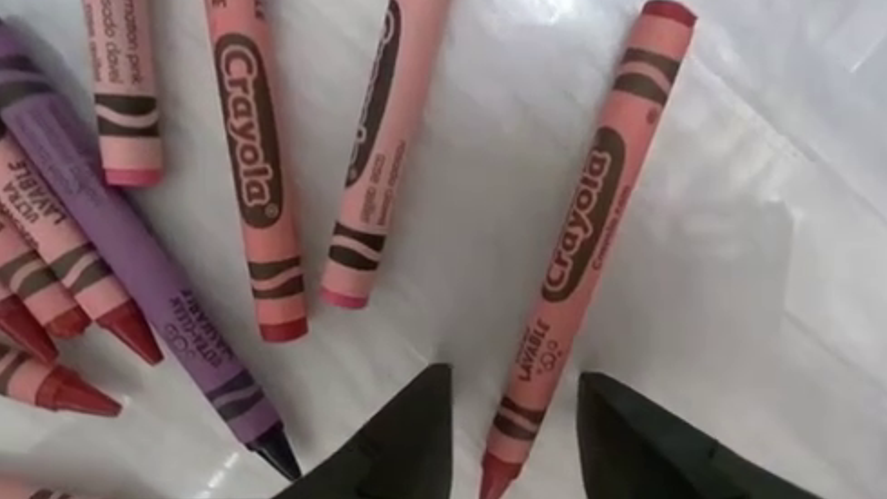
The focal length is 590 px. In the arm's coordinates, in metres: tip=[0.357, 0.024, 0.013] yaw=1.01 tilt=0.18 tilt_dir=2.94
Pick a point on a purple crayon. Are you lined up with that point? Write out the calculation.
Purple crayon: pixel (115, 234)
Going straight down, the gripper lands at: (520, 391)
Gap right in the image ≈ -0.067 m
Gap up in the image ≈ 0.030 m
Image right, in the arm's axes = (cos(yaw), sin(yaw)) = (cos(1.01), sin(1.01)) = (0.532, 0.847)
Image up, in the arm's axes = (-sin(yaw), cos(yaw)) = (-0.847, 0.532)
Move = gap right * image right + gap up * image up = -0.067 * (0.532, 0.847) + 0.030 * (-0.847, 0.532) = (-0.061, -0.041) m
Goal = tip + move = (0.357, 0.024) + (-0.061, -0.041) = (0.296, -0.017) m
Length of the move = sqrt((-0.061)^2 + (-0.041)^2) = 0.073 m
Lined up (within 0.02 m)? 0.073 >= 0.02, so no
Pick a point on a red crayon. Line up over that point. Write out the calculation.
Red crayon: pixel (575, 260)
Going straight down, the gripper lands at: (520, 391)
Gap right in the image ≈ 0.008 m
Gap up in the image ≈ 0.026 m
Image right, in the arm's axes = (cos(yaw), sin(yaw)) = (cos(1.01), sin(1.01)) = (0.532, 0.847)
Image up, in the arm's axes = (-sin(yaw), cos(yaw)) = (-0.847, 0.532)
Move = gap right * image right + gap up * image up = 0.008 * (0.532, 0.847) + 0.026 * (-0.847, 0.532) = (-0.018, 0.021) m
Goal = tip + move = (0.357, 0.024) + (-0.018, 0.021) = (0.339, 0.045) m
Length of the move = sqrt((-0.018)^2 + 0.021^2) = 0.028 m
Lined up before the move (within 0.02 m)? 0.028 >= 0.02, so no
